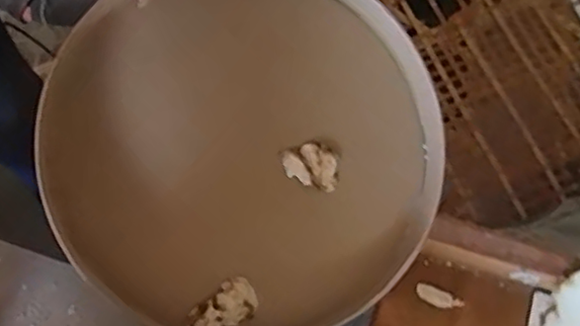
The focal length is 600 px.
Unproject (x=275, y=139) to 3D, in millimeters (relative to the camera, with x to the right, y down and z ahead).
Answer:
(-12, -19, 492)

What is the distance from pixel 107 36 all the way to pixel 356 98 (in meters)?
0.213

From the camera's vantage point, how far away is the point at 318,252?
0.486 metres

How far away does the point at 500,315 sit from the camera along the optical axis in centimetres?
56.2

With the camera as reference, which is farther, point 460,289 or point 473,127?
point 473,127

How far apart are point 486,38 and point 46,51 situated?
2.233ft

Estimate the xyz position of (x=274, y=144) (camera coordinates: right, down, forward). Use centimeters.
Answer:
(-1.3, -1.5, 49.3)

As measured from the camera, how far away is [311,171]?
1.614ft

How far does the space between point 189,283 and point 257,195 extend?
0.090 meters

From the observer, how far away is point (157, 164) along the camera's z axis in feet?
1.659

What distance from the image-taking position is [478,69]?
36.95 inches

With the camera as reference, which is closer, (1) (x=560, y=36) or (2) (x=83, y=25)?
(2) (x=83, y=25)

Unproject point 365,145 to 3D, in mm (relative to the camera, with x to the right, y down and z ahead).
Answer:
(61, -15, 499)

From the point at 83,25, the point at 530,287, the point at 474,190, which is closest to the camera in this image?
the point at 83,25

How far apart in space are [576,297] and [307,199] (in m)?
0.230

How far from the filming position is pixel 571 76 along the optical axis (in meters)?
0.934

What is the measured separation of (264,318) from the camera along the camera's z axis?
1.574 ft

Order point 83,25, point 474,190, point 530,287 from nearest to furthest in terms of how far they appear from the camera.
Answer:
1. point 83,25
2. point 530,287
3. point 474,190

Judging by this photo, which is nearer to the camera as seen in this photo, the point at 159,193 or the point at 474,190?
the point at 159,193

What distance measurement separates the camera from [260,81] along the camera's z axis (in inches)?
19.34

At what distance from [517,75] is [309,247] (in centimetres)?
58.9

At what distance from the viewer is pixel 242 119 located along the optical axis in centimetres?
49.6

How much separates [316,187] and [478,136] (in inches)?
19.11
